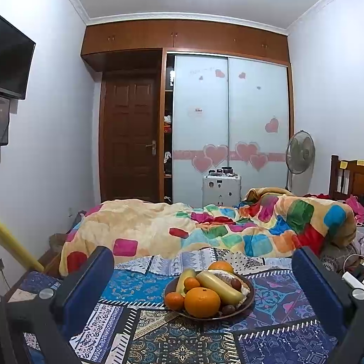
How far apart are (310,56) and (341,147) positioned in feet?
3.645

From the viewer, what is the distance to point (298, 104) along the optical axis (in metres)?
2.121

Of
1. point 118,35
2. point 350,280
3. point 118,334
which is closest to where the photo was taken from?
point 118,334

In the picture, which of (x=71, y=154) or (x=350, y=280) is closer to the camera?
(x=350, y=280)

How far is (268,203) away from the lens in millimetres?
1106

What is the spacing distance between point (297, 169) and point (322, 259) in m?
1.356

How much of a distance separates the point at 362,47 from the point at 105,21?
273.1 cm

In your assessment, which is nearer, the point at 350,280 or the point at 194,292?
the point at 194,292

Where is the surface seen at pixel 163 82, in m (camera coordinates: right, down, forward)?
(-0.218, -1.079, 2.170)

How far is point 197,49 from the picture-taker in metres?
2.126

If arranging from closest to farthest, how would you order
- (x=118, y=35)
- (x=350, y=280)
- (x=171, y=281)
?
(x=171, y=281) → (x=350, y=280) → (x=118, y=35)

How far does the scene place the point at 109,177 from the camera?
2.914m

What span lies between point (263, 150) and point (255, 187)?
1.439 feet

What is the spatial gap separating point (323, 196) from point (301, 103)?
3.992ft

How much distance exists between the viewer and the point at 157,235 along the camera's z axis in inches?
32.73

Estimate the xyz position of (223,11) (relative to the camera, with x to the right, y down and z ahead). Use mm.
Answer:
(432, -2028, 1925)

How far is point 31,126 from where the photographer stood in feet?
4.420

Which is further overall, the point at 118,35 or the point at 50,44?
the point at 118,35

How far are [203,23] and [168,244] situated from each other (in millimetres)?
2513

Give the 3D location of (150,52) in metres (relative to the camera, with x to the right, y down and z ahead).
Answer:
(-0.406, -1.517, 2.184)

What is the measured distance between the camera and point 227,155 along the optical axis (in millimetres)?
2332

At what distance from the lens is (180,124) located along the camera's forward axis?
2299 mm

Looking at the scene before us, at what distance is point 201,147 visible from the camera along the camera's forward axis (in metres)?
2.327
